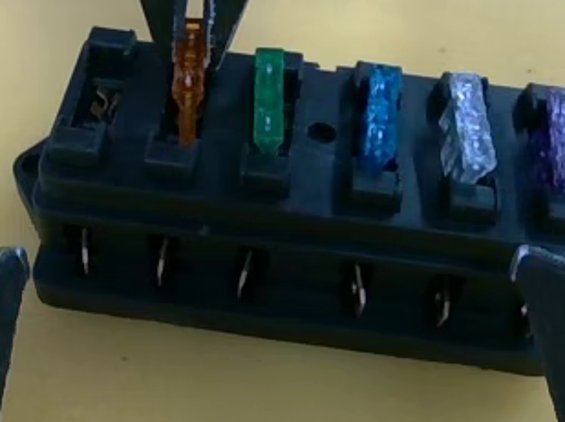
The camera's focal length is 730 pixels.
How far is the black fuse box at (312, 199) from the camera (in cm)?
12.9
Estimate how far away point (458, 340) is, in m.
0.124
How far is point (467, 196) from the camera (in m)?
0.114
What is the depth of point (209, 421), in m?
0.121
